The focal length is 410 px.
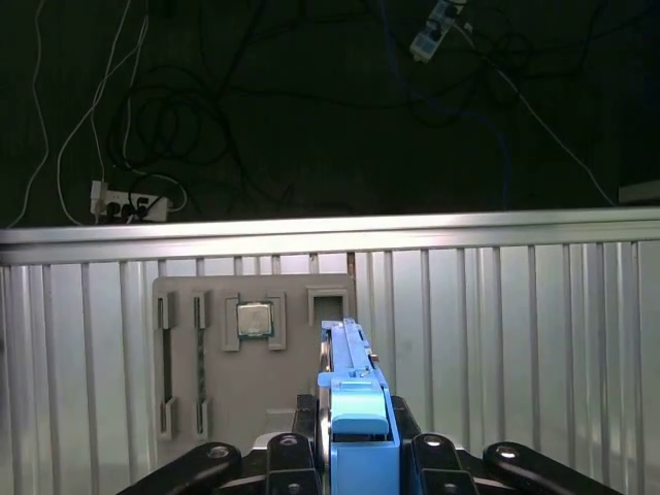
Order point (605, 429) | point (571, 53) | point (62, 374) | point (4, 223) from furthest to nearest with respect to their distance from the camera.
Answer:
point (571, 53)
point (4, 223)
point (605, 429)
point (62, 374)

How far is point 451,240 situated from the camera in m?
0.439

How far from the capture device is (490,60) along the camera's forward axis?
1.280 m

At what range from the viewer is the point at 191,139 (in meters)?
1.235

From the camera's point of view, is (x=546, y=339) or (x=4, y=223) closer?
(x=546, y=339)

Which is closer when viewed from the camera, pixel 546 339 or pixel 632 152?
pixel 546 339

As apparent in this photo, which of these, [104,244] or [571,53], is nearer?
[104,244]

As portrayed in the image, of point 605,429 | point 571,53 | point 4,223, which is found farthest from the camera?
point 571,53

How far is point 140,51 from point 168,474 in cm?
142.1

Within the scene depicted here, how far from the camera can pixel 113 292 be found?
421 mm

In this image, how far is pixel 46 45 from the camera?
4.014 ft

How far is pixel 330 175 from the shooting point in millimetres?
1257

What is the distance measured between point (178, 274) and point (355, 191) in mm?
896

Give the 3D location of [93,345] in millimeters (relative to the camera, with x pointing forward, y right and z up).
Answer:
(420, -246, -97)

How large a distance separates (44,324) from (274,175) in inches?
35.24

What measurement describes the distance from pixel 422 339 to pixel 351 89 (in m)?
1.014

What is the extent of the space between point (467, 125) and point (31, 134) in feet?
4.405

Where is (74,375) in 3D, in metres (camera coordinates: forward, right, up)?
(0.420, -0.265, -0.128)

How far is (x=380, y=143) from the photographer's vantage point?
1.265 m

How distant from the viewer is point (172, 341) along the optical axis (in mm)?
415

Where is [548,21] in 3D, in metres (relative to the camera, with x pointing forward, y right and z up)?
(1.285, 0.695, 0.739)

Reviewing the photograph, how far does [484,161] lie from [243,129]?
75.8 centimetres

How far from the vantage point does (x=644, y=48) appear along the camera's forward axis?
131.0 cm
